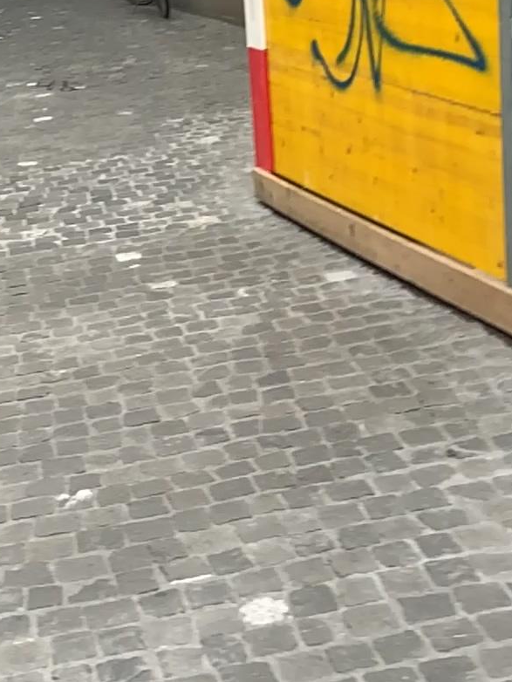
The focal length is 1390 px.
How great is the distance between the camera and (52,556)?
3.11 metres

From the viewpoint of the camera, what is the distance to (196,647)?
2.71m

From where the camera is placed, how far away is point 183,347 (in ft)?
14.1

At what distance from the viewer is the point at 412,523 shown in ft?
10.1

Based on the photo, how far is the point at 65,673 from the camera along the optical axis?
2.66 metres

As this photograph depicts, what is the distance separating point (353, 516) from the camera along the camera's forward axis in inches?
124

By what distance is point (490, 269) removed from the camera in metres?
4.18

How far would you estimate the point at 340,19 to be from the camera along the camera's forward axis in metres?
4.84

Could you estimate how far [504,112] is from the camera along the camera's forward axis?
3980 millimetres
